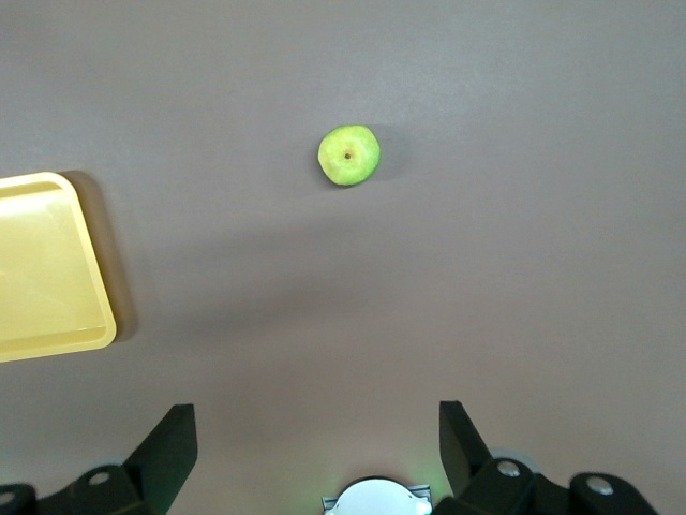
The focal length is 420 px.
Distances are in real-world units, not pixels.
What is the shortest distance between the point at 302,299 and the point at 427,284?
0.613ft

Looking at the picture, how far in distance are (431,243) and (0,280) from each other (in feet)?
2.137

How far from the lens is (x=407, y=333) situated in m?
0.636

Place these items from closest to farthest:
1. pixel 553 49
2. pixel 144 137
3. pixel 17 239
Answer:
pixel 553 49
pixel 144 137
pixel 17 239

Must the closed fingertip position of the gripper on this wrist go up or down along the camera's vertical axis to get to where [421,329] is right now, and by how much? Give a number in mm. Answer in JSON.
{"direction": "down", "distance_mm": 48}

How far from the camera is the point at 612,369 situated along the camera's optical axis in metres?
0.644

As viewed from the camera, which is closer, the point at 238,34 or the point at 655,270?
the point at 238,34

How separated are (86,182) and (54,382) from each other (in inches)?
13.27

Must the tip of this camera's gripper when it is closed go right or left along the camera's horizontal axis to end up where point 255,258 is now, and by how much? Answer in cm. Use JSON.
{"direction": "left", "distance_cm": 12.1}

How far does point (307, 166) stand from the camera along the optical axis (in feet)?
1.895

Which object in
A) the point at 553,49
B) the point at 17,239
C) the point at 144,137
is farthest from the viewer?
the point at 17,239

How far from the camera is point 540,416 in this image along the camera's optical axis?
667 mm

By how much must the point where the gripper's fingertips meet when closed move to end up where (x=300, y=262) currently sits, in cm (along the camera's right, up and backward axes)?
(-5.5, 5.5, -44.8)

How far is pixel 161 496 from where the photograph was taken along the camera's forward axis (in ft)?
0.399

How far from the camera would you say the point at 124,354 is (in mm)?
655

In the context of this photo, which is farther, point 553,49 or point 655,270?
point 655,270

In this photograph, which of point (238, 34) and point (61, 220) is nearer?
point (238, 34)

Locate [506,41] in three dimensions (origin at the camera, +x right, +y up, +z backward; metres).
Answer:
(0.208, 0.282, -0.532)

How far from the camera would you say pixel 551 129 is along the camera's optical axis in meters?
0.558

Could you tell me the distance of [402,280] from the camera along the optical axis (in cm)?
61.5

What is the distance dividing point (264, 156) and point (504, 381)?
0.501 metres

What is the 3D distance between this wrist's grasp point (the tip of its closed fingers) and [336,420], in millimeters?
551

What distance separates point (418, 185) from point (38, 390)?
0.691 meters

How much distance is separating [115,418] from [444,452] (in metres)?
0.712

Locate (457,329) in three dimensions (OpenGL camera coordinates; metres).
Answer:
(0.170, -0.108, -0.632)

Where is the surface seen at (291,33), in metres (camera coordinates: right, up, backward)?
(-0.071, 0.293, -0.536)

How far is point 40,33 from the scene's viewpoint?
541mm
